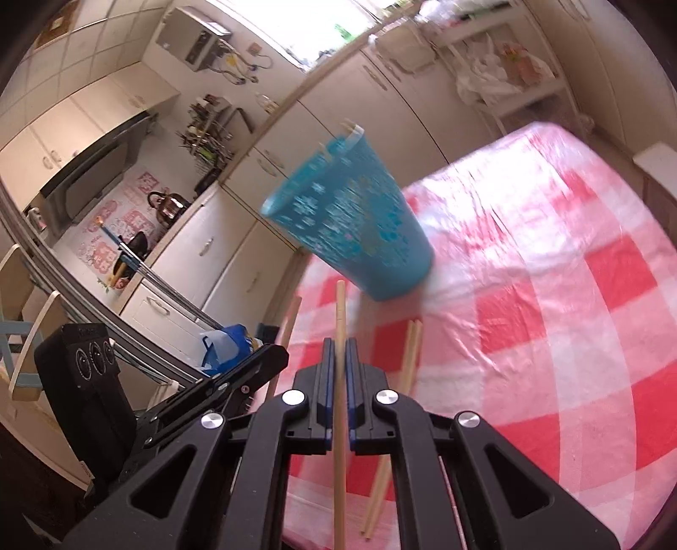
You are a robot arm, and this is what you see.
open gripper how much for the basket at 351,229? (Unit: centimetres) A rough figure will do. about 10 centimetres
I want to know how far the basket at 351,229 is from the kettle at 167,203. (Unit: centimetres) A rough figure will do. about 169 centimetres
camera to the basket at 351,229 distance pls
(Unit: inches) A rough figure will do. about 9 inches
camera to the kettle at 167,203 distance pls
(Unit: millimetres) about 1376 millimetres
